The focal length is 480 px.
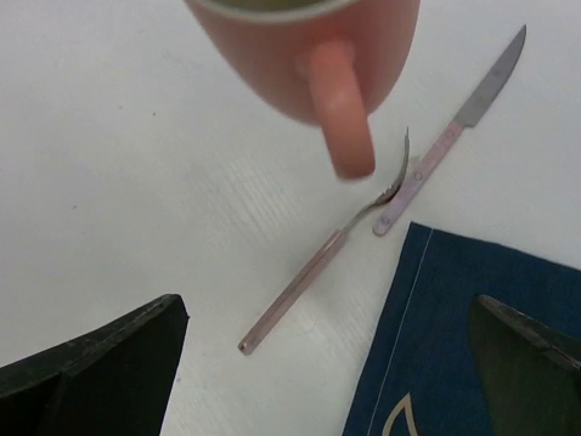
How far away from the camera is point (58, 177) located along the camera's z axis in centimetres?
40.1

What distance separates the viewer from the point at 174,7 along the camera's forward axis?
0.444 m

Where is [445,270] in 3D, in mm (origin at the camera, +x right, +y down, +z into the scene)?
(117, 39, 352)

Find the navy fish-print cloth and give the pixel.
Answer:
(455, 367)

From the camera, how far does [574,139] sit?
0.381 meters

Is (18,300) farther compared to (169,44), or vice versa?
(169,44)

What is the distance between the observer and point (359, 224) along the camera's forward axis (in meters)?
0.373

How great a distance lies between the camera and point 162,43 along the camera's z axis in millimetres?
433

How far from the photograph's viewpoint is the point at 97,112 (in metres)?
0.417

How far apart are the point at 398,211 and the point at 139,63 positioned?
257mm

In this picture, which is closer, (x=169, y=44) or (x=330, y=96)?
(x=330, y=96)

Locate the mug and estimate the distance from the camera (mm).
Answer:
(292, 21), 130 mm

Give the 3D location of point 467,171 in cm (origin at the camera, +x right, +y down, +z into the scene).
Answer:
(14.3, -3.7, 37.9)

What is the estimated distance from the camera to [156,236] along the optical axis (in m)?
0.380

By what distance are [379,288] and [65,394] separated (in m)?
0.294

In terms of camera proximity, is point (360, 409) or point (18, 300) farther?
point (18, 300)

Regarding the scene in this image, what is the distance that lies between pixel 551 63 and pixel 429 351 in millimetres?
272

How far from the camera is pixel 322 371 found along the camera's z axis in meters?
0.341

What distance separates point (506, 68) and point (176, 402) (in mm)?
378
